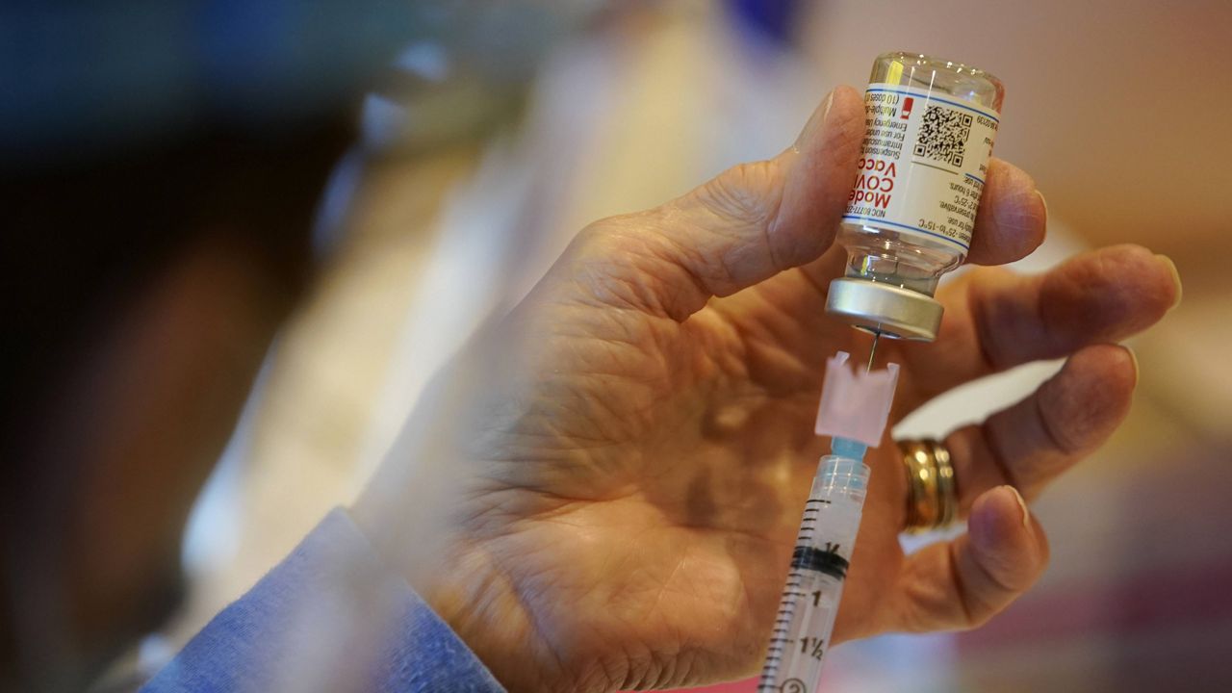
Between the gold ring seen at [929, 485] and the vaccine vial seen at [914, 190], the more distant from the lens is the gold ring.
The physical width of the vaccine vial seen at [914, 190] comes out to 2 centimeters.
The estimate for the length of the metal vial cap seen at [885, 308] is 2 centimeters.
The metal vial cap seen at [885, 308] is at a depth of 24 centimeters.
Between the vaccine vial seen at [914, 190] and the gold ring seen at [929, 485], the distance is 9 centimeters.
